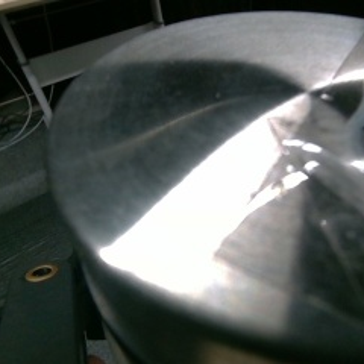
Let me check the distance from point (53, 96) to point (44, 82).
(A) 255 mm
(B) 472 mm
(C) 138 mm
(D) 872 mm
(A)
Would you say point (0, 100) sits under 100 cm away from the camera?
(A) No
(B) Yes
(A)
